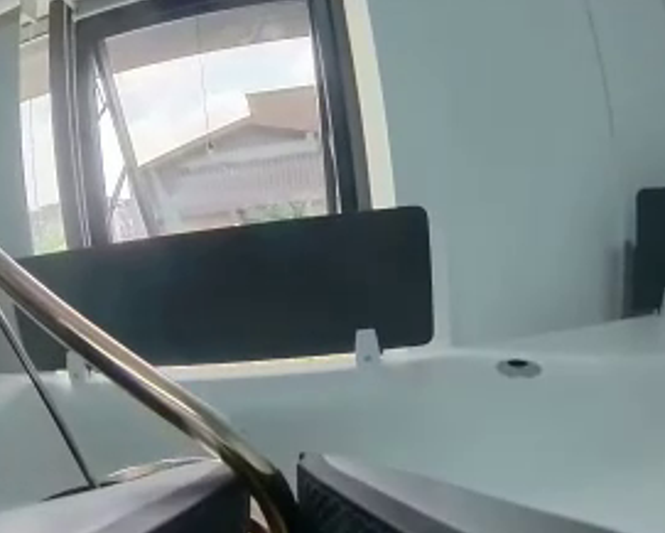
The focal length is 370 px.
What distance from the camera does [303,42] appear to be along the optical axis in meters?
0.885

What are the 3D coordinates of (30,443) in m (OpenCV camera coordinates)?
(-0.405, 0.240, 0.375)

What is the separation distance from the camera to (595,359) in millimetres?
474

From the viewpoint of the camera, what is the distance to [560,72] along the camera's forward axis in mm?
661

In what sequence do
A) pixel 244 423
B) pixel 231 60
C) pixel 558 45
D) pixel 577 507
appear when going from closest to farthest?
pixel 577 507, pixel 244 423, pixel 558 45, pixel 231 60

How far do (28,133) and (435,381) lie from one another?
110.1 cm

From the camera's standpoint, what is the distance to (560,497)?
0.253 meters

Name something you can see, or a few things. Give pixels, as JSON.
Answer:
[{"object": "window", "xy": [204, 136]}]

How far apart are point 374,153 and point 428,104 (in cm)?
18.1

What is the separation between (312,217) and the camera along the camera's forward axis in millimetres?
557

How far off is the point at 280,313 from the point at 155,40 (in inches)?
33.11

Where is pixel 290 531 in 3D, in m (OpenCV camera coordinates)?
(-0.010, 0.076, 0.091)

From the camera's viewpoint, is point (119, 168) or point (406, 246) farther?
point (119, 168)

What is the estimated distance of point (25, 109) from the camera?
749 millimetres

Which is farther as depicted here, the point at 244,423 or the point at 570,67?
the point at 570,67

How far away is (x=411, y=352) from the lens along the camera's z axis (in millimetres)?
596

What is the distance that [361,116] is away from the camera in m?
0.857

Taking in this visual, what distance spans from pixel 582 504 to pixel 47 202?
1165 mm
